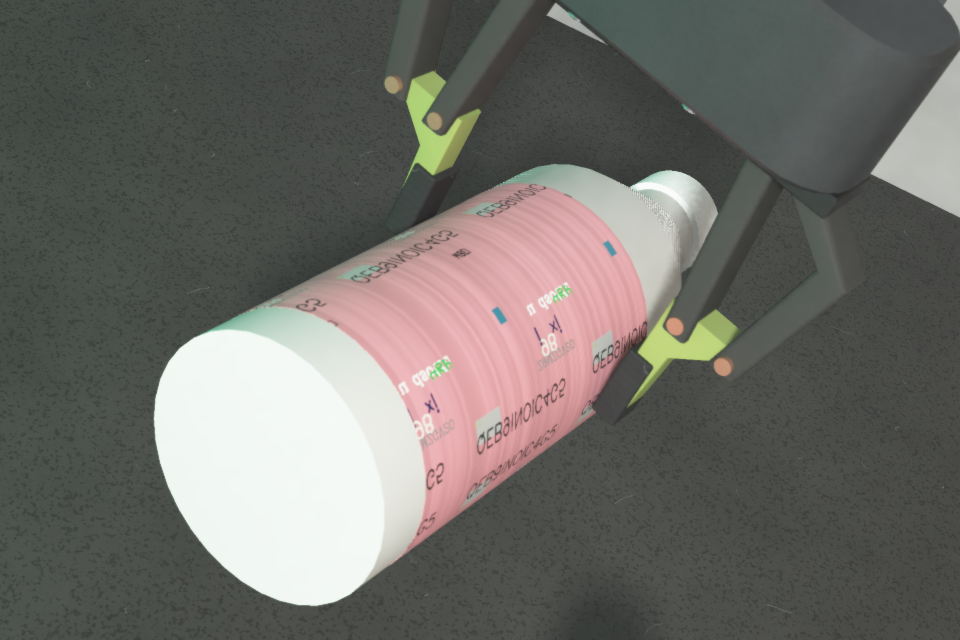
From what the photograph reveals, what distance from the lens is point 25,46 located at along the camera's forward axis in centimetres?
68.2

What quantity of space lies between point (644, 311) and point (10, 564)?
0.203m

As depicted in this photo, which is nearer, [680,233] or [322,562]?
[322,562]

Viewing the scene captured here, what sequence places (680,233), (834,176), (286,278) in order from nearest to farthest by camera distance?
(834,176)
(680,233)
(286,278)

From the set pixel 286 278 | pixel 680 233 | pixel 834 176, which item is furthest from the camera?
pixel 286 278

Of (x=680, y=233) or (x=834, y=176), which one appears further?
(x=680, y=233)

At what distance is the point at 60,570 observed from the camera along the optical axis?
51.5cm

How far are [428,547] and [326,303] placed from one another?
0.655 ft

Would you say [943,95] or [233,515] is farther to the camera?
[943,95]

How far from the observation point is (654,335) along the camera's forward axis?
0.426 m

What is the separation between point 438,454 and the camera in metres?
0.382

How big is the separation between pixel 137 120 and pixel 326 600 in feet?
1.090

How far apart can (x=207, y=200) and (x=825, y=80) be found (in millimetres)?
343

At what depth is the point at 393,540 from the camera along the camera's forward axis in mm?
377

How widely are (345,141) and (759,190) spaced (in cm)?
34.1

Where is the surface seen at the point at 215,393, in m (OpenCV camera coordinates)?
(-0.059, 0.016, 0.386)

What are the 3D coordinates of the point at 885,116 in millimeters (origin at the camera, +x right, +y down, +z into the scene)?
(85, -43, 364)

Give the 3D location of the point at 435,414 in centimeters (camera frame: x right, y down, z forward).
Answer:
(-1.0, 2.1, 38.2)

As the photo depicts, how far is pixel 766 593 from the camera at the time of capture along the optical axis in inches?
23.97

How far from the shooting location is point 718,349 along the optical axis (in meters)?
0.417

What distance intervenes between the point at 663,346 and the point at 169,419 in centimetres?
12.0

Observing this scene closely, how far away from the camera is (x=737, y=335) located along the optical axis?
0.420 meters

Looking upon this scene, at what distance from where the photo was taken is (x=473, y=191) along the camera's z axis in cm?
71.6
